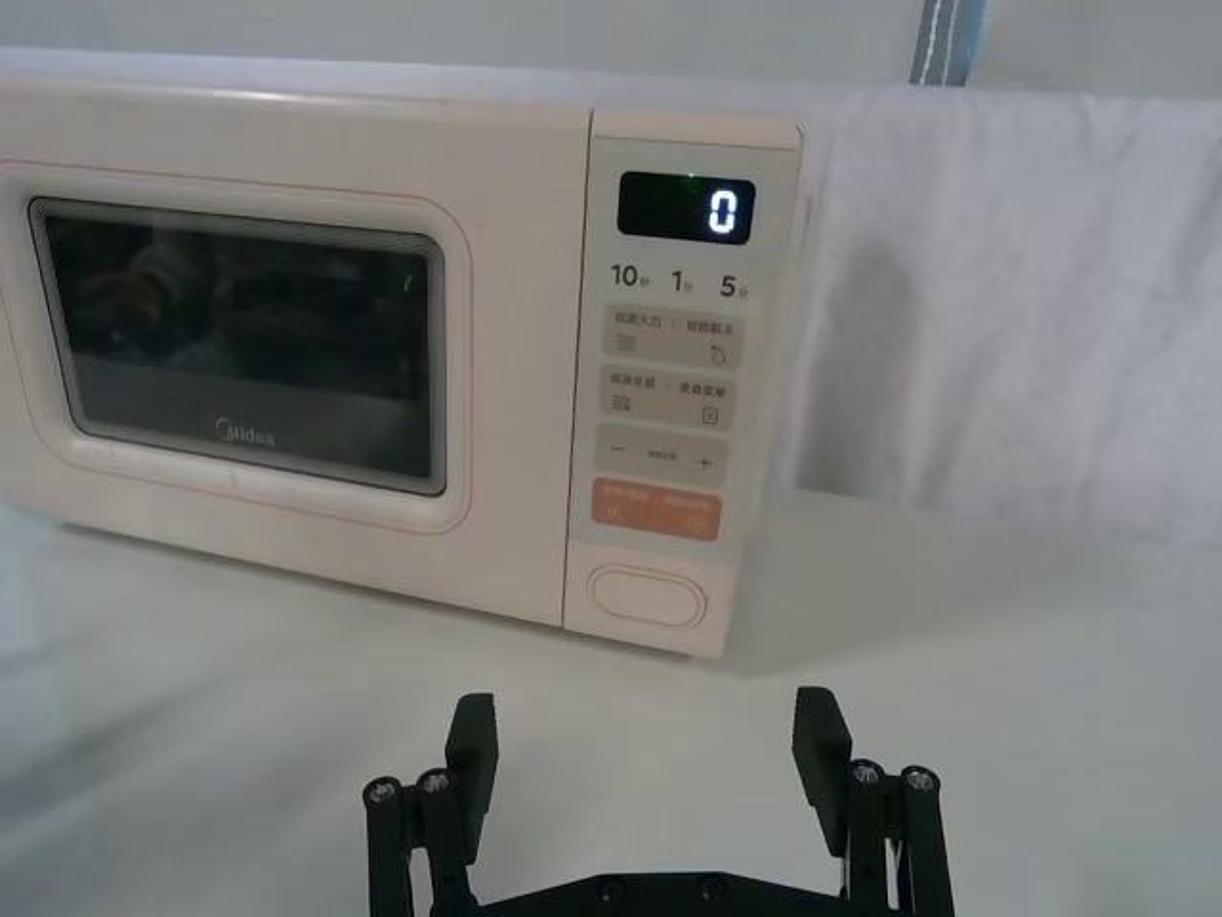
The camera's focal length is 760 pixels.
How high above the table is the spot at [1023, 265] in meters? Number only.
0.176

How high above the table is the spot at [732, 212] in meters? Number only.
0.218

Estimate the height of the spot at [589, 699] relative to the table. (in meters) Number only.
0.000

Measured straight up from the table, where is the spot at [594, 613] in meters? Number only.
0.026

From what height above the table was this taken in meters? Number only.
0.241

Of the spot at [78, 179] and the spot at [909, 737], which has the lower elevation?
spot at [909, 737]

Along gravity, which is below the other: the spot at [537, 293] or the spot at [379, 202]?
spot at [537, 293]

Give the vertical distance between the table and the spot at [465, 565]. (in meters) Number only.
0.037

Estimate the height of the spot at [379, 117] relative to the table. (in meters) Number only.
0.241

